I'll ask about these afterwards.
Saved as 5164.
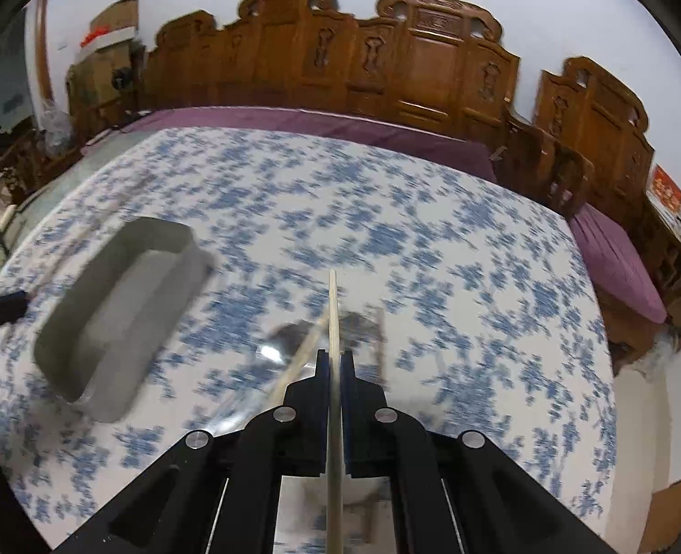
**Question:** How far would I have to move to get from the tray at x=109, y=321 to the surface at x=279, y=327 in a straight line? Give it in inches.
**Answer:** 7.9 inches.

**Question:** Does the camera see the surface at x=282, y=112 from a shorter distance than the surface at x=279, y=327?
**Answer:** Nope.

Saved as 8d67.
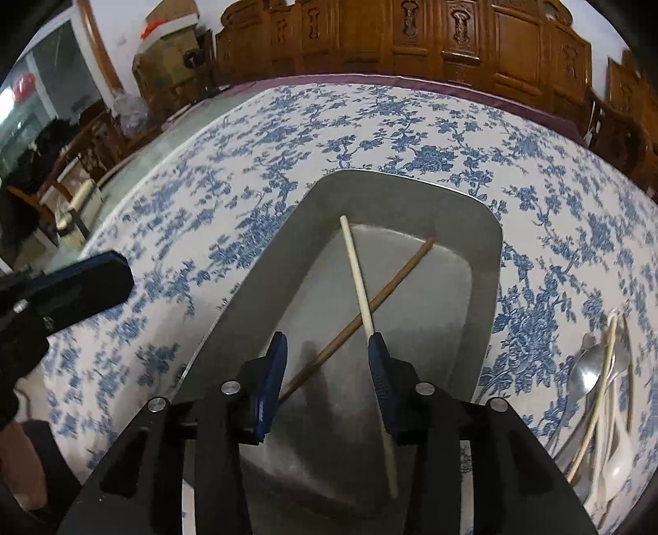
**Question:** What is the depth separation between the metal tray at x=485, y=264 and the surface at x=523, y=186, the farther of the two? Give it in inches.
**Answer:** 2.8 inches.

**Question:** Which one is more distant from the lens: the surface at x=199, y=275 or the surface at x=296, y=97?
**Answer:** The surface at x=296, y=97.

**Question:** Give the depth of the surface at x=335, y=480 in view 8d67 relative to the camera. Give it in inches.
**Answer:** 4.3 inches.

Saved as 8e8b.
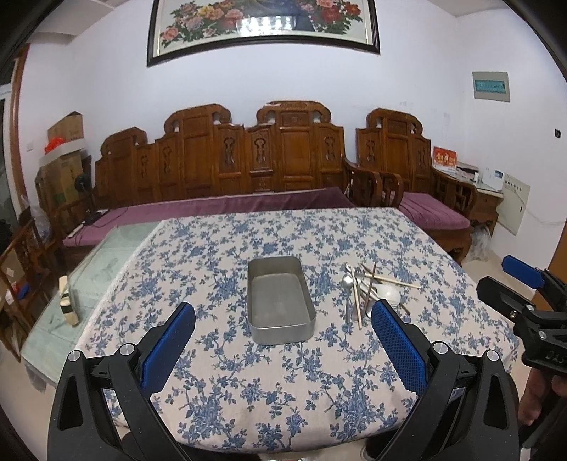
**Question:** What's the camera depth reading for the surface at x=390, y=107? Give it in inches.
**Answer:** 52.1 inches.

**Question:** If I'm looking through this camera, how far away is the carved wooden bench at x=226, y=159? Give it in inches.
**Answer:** 56.0 inches.

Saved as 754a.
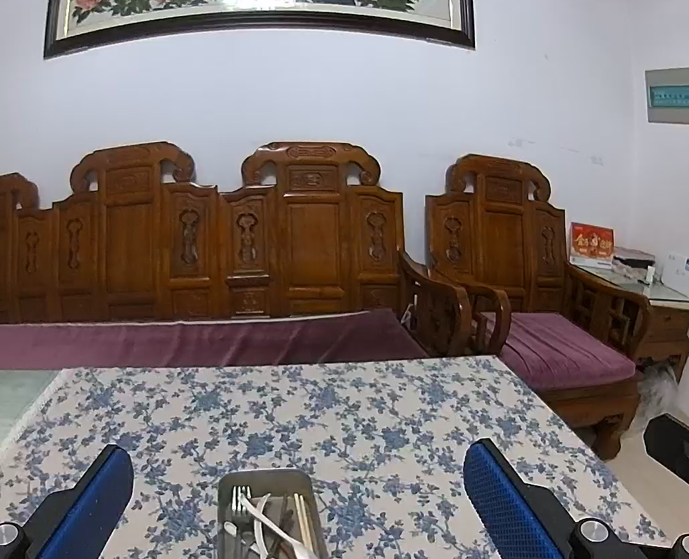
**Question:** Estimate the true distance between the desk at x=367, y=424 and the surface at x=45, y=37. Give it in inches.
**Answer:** 76.0 inches.

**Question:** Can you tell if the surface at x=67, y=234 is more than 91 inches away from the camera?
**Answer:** Nope.

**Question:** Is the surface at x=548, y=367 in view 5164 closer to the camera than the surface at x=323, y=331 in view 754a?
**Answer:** Yep.

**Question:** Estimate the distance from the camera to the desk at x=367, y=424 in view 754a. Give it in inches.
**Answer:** 27.8 inches.

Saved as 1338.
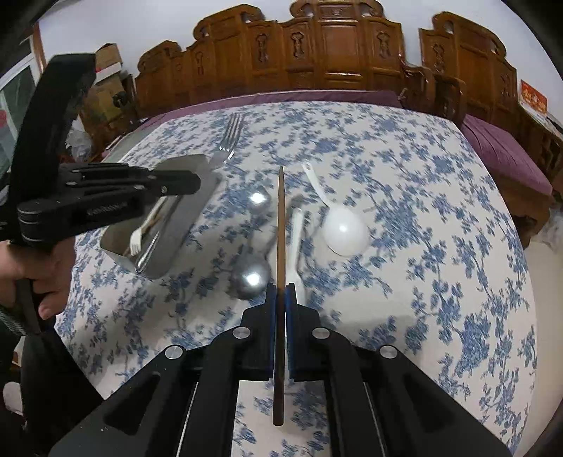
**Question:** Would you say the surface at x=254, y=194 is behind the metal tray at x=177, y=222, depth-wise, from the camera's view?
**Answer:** Yep.

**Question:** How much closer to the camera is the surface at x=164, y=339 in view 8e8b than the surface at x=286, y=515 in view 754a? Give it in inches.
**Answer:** 15.8 inches.

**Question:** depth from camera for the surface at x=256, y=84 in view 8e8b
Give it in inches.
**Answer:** 49.0 inches.

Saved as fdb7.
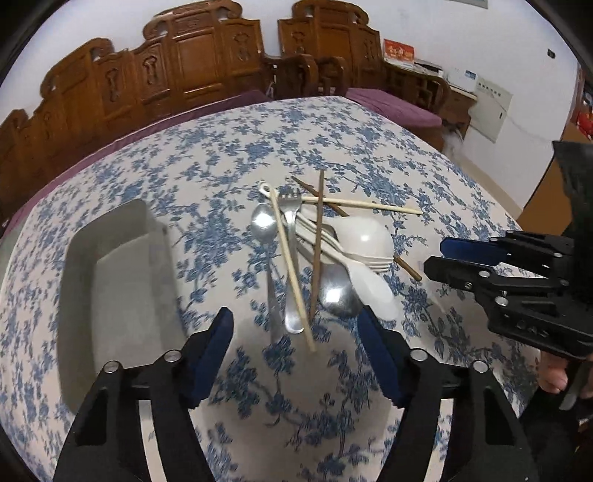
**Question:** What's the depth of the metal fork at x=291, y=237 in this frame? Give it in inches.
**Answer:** 9.3 inches.

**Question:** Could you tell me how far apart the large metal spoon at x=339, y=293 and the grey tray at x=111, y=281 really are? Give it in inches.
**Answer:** 9.8 inches.

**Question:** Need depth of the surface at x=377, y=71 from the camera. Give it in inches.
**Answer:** 42.7 inches.

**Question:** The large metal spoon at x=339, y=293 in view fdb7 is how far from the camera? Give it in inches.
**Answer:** 7.7 inches.

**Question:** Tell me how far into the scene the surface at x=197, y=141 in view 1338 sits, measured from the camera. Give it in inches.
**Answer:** 19.9 inches.

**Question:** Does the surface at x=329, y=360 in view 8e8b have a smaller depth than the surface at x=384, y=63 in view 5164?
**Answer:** Yep.

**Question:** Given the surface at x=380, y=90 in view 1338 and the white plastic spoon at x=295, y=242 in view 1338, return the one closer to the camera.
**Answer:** The white plastic spoon at x=295, y=242 in view 1338.

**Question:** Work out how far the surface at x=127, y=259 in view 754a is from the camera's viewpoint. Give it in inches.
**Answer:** 56.2 inches.

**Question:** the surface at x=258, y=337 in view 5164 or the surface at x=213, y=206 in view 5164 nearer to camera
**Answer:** The surface at x=258, y=337 in view 5164.

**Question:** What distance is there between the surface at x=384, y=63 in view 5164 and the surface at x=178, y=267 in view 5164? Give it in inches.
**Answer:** 45.4 inches.

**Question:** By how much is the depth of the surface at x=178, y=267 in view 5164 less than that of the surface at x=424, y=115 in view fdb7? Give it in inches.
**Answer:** 23.8 inches.

